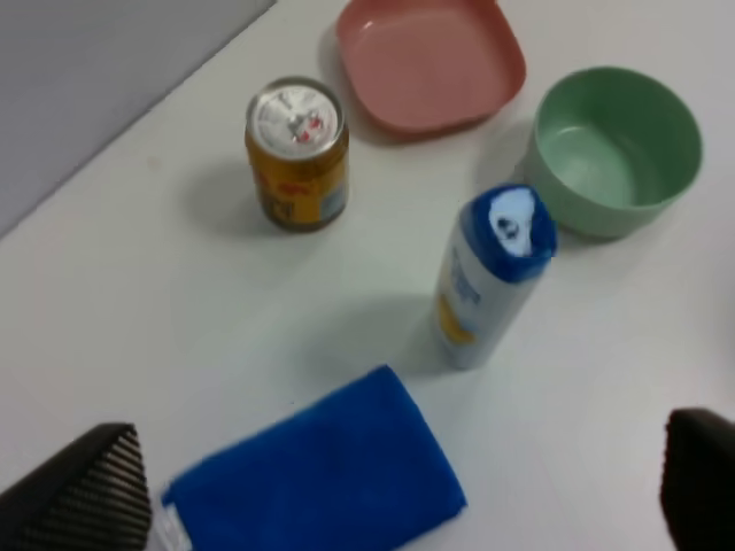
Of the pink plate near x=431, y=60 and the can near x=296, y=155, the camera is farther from the pink plate.
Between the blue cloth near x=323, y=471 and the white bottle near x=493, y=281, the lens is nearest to the white bottle.
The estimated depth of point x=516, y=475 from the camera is 43 cm.
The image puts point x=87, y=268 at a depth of 47 cm.
